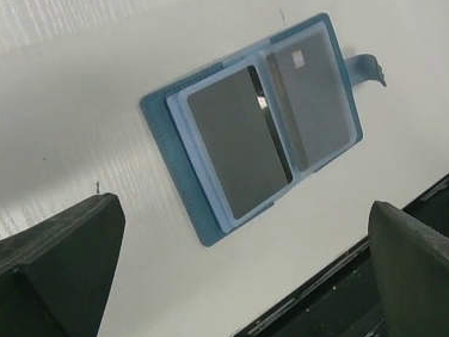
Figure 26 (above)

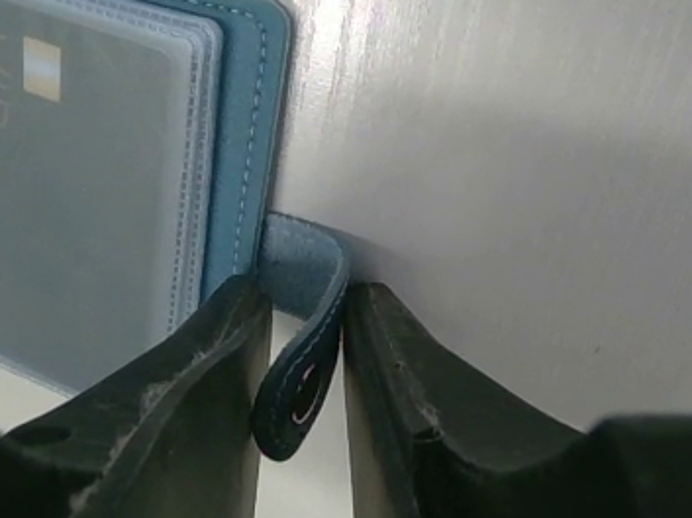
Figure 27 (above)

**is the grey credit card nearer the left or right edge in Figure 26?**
right

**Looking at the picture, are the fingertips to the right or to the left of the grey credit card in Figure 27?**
right

